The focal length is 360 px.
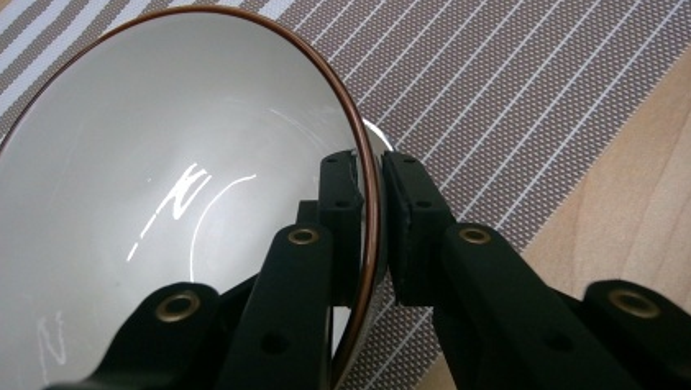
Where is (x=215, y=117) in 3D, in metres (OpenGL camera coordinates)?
(-0.058, 0.035, -0.160)

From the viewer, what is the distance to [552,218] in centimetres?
13.6

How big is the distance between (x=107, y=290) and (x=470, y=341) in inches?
6.47

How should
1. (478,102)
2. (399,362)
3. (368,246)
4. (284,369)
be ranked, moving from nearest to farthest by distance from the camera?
(284,369)
(368,246)
(399,362)
(478,102)

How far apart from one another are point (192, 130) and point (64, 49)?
115 millimetres

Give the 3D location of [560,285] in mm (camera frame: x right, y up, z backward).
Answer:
(79, -33, -130)

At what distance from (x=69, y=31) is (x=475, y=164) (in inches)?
9.38

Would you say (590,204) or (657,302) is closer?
(657,302)

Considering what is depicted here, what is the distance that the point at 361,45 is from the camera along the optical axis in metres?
0.169

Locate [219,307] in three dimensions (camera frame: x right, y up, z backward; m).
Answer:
(-0.022, -0.020, -0.063)

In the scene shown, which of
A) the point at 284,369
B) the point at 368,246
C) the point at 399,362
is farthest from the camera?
the point at 399,362

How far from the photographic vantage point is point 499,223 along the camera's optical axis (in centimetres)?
13.9

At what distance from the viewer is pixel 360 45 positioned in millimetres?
169

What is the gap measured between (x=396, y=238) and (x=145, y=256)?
13.6 cm

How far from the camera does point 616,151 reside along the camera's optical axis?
138 millimetres

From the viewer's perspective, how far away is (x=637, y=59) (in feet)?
0.476

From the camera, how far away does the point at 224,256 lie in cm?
17.0

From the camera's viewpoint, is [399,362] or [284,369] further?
[399,362]

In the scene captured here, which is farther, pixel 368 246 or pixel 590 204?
pixel 590 204

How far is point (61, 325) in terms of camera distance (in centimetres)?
14.8

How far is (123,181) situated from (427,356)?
0.503ft

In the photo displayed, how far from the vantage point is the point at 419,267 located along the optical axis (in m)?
0.084

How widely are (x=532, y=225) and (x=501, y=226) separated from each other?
12 mm
